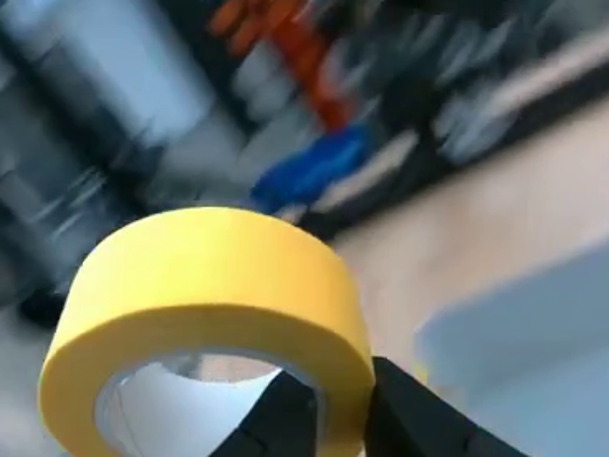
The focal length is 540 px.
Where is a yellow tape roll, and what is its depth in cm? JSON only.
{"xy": [209, 279], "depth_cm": 7.8}
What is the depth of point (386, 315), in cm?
52.1
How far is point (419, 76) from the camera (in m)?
0.607
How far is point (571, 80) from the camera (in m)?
0.635
